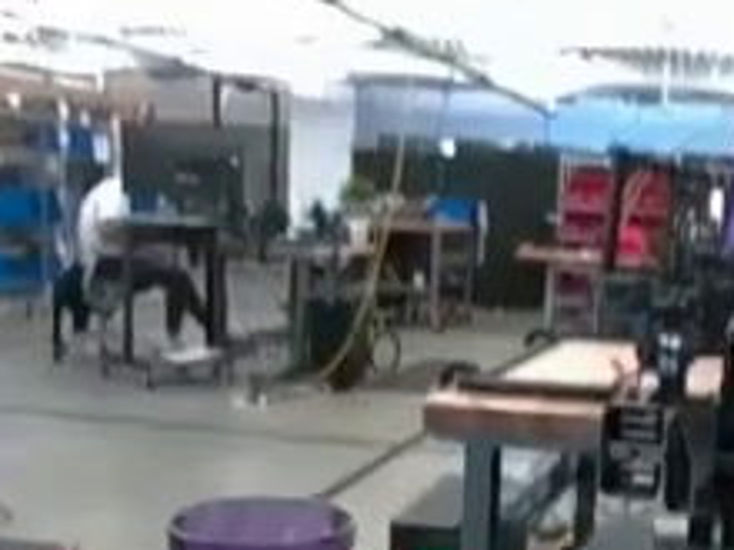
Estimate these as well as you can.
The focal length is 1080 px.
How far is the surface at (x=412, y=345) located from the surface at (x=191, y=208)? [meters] 1.39
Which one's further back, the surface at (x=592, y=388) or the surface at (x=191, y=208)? surface at (x=191, y=208)
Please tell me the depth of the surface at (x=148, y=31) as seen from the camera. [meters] 6.44
